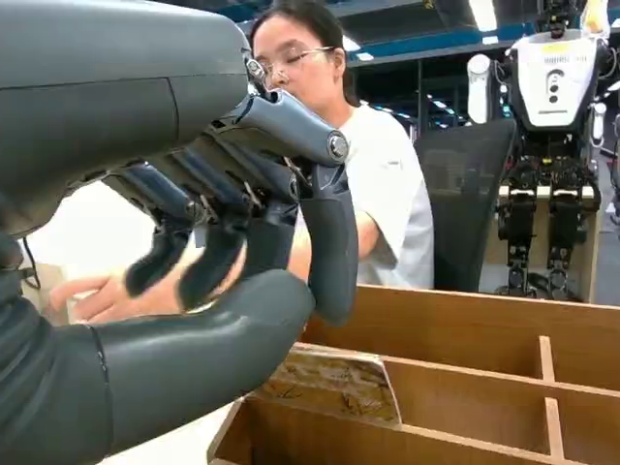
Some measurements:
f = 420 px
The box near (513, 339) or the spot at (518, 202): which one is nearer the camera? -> the box near (513, 339)
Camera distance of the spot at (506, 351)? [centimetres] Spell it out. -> seventeen centimetres
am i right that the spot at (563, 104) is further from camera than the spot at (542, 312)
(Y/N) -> Y
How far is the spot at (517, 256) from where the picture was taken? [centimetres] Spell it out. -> one hundred ninety-three centimetres
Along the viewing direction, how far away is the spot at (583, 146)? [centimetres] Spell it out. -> one hundred seventy-six centimetres
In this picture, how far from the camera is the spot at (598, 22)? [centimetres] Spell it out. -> one hundred fifty-six centimetres
